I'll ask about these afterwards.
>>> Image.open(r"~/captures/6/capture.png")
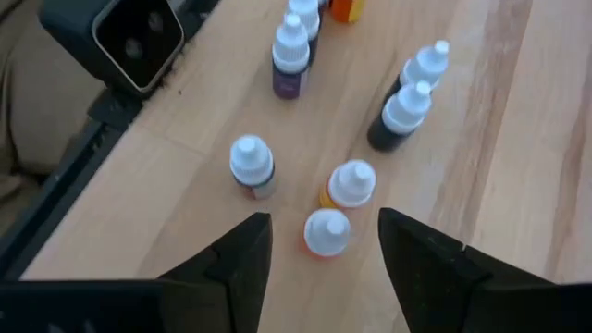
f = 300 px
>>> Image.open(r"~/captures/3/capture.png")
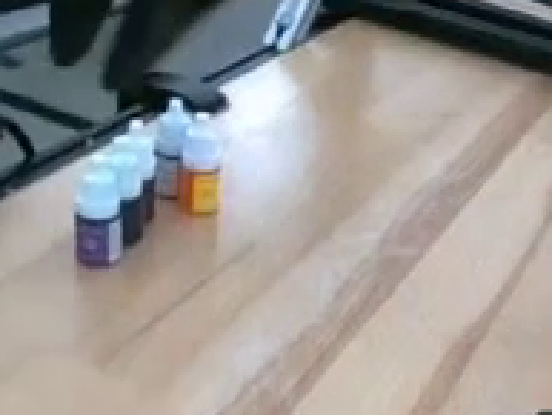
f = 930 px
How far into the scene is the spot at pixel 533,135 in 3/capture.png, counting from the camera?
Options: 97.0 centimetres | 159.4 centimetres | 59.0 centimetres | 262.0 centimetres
59.0 centimetres
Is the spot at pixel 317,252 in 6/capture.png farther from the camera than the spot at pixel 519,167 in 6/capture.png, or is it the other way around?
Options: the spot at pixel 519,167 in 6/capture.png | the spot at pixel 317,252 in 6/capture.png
the spot at pixel 519,167 in 6/capture.png
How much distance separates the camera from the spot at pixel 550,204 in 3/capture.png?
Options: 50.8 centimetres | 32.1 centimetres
50.8 centimetres
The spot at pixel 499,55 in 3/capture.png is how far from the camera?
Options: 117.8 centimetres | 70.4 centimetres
70.4 centimetres
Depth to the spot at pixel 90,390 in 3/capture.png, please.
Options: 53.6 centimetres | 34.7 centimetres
34.7 centimetres
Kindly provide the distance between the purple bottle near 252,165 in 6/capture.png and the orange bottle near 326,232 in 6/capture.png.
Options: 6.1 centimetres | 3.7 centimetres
3.7 centimetres
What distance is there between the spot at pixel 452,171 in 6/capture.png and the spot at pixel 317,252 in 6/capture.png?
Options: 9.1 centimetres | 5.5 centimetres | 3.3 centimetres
9.1 centimetres
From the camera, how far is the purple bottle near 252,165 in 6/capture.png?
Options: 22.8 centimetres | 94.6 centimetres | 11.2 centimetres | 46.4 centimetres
11.2 centimetres
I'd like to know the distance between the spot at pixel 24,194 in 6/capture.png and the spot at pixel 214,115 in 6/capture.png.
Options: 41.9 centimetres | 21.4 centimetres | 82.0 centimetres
41.9 centimetres
